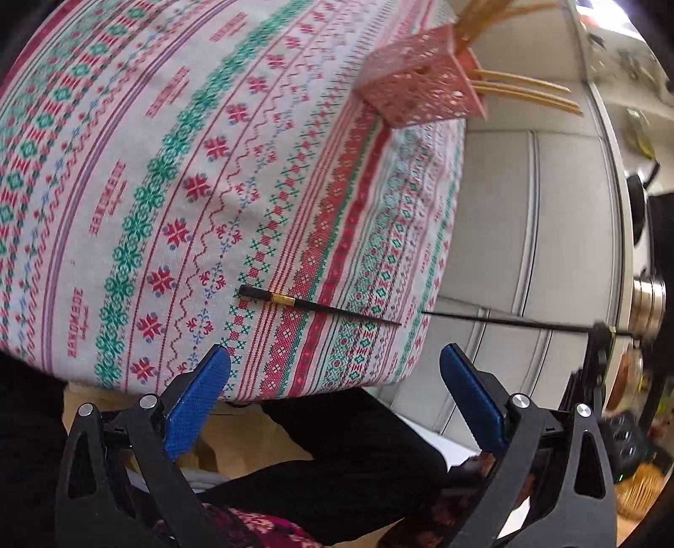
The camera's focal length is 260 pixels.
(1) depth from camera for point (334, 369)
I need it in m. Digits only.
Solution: 0.228
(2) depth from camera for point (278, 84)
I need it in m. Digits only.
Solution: 0.137
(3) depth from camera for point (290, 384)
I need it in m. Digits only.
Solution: 0.195
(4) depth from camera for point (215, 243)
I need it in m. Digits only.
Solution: 0.137
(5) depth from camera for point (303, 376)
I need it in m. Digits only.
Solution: 0.204
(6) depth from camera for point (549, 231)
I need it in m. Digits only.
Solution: 0.602
